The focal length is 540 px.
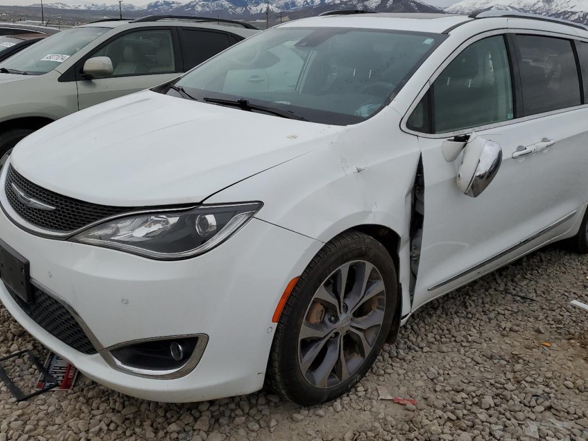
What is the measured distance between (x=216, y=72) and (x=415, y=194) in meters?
1.60

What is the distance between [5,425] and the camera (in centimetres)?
225

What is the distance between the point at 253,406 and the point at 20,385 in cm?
106

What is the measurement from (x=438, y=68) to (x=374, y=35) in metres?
0.53

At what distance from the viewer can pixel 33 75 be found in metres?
4.84

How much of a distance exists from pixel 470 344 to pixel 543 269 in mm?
1416

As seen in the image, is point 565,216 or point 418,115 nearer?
point 418,115

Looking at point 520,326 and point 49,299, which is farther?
point 520,326

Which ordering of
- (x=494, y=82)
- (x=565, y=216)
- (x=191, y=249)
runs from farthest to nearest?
(x=565, y=216) > (x=494, y=82) > (x=191, y=249)

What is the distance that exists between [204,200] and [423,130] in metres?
1.18

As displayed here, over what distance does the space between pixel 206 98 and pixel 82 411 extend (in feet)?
5.44

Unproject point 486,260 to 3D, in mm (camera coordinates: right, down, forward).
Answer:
(1083, 224, 3052)

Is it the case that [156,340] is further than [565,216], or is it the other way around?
[565,216]

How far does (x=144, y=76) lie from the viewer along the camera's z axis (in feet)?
17.4

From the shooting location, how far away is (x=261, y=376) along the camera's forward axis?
83.1 inches

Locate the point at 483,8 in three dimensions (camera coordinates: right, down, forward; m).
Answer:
(1.18, -1.32, 3.31)

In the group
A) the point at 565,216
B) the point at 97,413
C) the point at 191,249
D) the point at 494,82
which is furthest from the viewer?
the point at 565,216

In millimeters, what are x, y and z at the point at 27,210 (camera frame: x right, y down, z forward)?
(-1069, -41, 2199)

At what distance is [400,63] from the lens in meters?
2.68

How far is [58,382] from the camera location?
250 centimetres

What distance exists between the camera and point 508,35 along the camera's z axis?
3086mm

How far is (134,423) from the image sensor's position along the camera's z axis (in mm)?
2319

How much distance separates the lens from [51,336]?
2175 mm
